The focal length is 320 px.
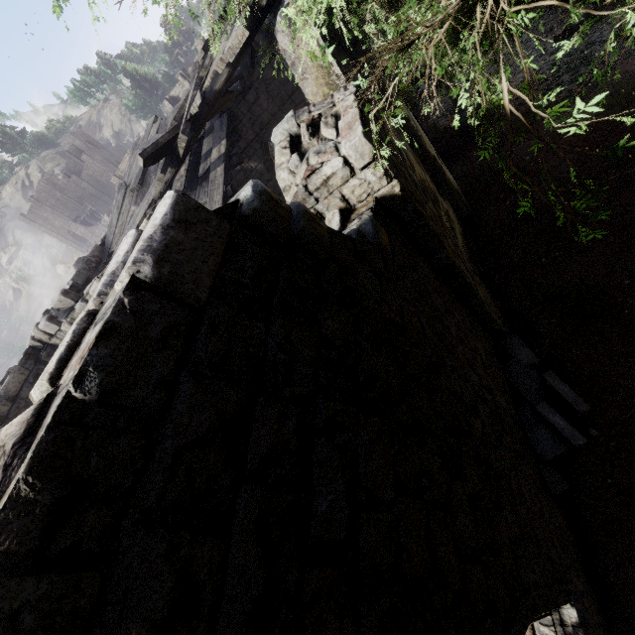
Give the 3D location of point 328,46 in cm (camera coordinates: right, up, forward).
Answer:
(19, 446, 522)

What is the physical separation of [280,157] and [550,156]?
961cm

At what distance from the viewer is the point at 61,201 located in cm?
6612

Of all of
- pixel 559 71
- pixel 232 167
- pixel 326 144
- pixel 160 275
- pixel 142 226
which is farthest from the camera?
pixel 559 71

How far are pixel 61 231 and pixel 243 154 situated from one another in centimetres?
7785

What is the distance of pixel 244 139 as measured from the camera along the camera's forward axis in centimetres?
1327

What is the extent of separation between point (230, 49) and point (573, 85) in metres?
11.4

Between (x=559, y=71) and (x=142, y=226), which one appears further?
(x=559, y=71)

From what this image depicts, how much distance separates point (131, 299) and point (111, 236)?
39.9ft

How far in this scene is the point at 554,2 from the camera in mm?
2041

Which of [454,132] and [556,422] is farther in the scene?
[454,132]

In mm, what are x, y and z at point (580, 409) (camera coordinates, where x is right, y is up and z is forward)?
(4469, -1557, 5387)

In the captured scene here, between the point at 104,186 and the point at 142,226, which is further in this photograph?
the point at 104,186

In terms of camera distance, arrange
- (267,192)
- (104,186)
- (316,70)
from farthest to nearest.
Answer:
(104,186)
(316,70)
(267,192)

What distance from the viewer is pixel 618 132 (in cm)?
841

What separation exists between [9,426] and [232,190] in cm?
855

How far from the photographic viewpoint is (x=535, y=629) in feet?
13.1

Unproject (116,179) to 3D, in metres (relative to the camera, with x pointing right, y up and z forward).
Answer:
(-29.19, 20.11, 46.12)

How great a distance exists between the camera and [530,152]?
33.7ft

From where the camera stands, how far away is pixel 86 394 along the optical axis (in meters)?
1.10

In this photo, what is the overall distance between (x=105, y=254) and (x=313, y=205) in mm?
9912

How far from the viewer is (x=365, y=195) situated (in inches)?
163

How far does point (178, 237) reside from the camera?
5.12ft
